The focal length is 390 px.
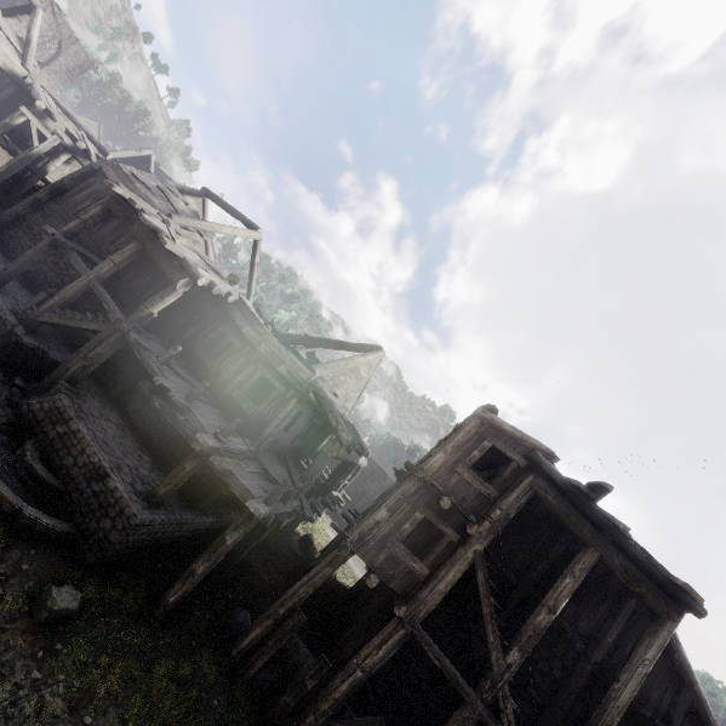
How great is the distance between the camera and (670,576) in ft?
31.3

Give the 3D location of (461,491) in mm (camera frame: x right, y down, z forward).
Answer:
(2749, 3638, 10955)

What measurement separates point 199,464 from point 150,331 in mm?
6352

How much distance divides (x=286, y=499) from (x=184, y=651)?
13.3 feet

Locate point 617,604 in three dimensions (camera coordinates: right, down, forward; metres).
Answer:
(7.61, 7.25, 11.68)

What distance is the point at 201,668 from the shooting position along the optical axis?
8.99 m

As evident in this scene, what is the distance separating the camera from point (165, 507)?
10.6m

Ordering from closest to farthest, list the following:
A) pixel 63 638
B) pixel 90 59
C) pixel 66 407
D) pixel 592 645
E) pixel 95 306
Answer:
pixel 63 638 < pixel 66 407 < pixel 592 645 < pixel 95 306 < pixel 90 59

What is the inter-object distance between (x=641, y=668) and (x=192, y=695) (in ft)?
34.2

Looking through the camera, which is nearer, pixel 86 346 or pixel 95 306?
pixel 86 346

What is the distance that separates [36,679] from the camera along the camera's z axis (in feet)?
21.4

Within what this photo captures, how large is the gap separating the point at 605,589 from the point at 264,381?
44.4 feet

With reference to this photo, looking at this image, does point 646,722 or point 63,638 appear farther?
point 646,722

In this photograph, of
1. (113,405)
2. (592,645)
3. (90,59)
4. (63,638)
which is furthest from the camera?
(90,59)

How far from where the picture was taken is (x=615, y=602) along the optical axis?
11.7 metres

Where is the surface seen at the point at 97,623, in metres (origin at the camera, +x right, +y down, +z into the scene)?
(-5.61, 5.50, 7.99)

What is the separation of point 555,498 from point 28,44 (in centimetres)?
3125

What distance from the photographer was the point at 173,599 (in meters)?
9.13

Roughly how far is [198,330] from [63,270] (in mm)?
6576

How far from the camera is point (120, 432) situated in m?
11.9

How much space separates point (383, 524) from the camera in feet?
34.8

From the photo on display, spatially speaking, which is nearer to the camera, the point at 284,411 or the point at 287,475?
the point at 284,411

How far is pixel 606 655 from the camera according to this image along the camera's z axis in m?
11.3
